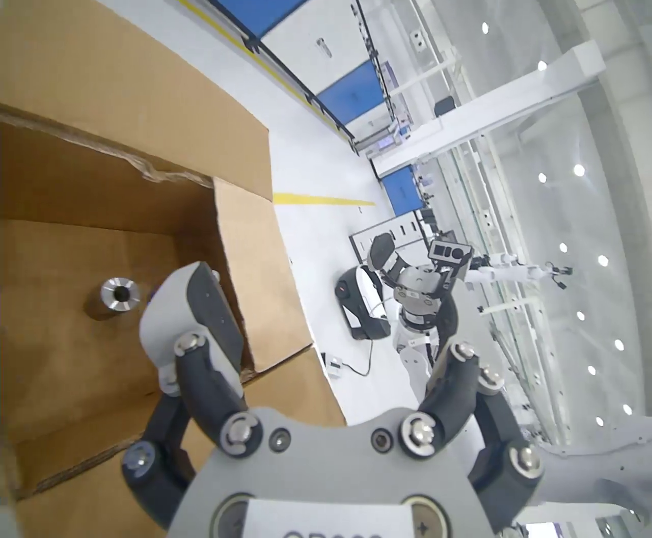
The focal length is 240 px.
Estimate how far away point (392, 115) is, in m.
5.168
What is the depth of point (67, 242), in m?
0.262
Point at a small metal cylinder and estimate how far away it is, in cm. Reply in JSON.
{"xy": [113, 297], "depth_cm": 24.8}
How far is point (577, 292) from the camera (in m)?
7.237
